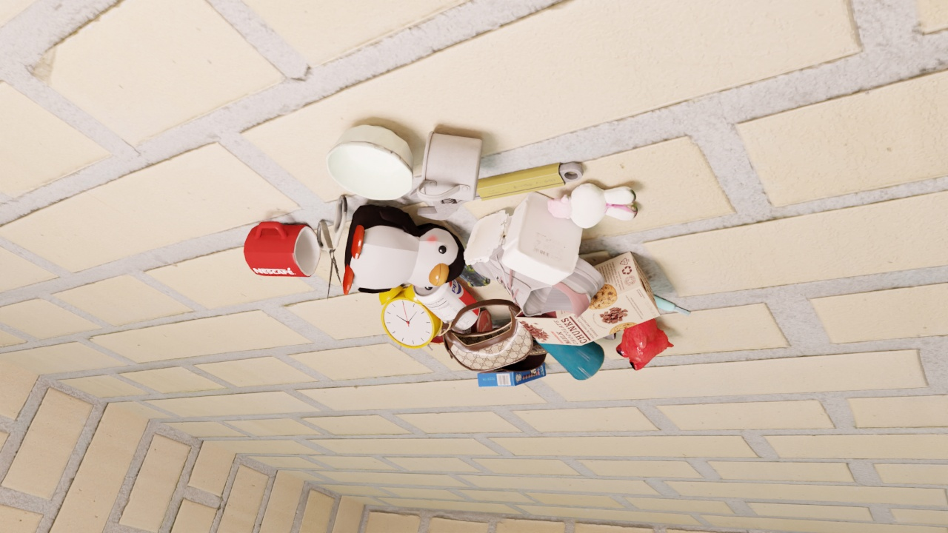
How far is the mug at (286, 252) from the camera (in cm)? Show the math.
Edge pixels: (243, 249), (321, 249)
Physical size: about 13.1 cm
Size in the image = 321 - 243 = 78 px
Focal length: about 680 px
Depth = focal length * physical size / size in the image = 680 * 13.1 / 78 = 114.2 cm
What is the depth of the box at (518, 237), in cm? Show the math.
Edge pixels: (471, 231), (578, 258)
Physical size: about 16.0 cm
Size in the image = sqrt((578 - 471)^2 + (258 - 231)^2) = 110 px
Depth = focal length * physical size / size in the image = 680 * 16.0 / 110 = 98.9 cm
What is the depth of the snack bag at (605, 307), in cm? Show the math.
Edge pixels: (530, 333), (647, 280)
Physical size: about 20.7 cm
Size in the image = sqrt((647 - 530)^2 + (333 - 280)^2) = 128 px
Depth = focal length * physical size / size in the image = 680 * 20.7 / 128 = 110.0 cm
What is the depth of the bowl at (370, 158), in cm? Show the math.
Edge pixels: (326, 162), (412, 162)
Physical size: about 11.4 cm
Size in the image = 412 - 326 = 86 px
Depth = focal length * physical size / size in the image = 680 * 11.4 / 86 = 90.1 cm
